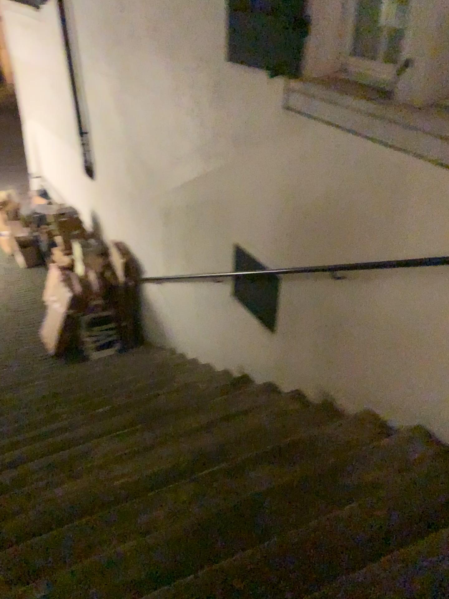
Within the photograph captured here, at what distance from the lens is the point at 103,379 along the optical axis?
4746 millimetres

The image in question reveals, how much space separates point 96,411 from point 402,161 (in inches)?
113

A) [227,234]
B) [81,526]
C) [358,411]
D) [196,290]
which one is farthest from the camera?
[196,290]

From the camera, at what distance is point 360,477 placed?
6.98 feet

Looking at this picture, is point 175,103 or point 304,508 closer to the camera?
point 304,508

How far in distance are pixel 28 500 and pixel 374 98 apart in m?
2.63

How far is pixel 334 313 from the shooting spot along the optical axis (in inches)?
107

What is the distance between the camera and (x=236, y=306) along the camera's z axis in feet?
12.2

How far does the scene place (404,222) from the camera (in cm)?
213

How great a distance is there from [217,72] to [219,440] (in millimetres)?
2209

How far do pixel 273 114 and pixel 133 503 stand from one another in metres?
2.09

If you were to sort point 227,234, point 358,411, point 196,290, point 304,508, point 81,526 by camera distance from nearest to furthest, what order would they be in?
point 304,508, point 81,526, point 358,411, point 227,234, point 196,290

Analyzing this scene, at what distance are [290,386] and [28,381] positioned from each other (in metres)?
2.91

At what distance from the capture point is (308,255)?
9.14 ft

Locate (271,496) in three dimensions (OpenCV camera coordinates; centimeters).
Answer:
(20, 86, 211)

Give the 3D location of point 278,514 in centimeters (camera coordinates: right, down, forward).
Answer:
(22, 89, 199)

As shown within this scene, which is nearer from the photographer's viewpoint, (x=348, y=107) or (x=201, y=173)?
(x=348, y=107)

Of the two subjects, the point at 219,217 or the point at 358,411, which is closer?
the point at 358,411

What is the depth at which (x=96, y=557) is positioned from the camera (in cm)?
192

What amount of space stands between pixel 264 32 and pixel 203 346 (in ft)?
8.46

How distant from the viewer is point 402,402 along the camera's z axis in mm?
2402

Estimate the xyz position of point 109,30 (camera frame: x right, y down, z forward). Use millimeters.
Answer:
(-1002, -2315, 4375)

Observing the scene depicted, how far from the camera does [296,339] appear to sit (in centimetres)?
310
